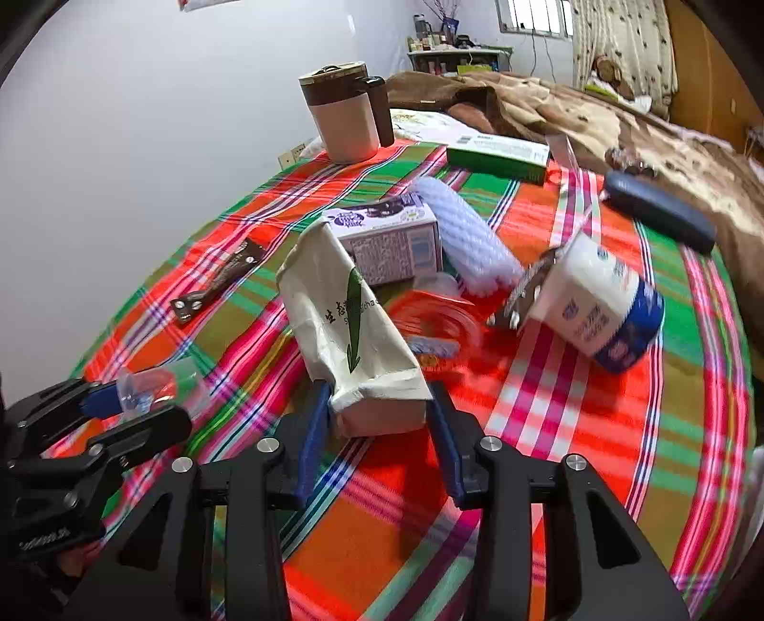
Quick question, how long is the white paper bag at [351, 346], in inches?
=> 3.4 in
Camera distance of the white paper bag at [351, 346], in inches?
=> 4.4 in
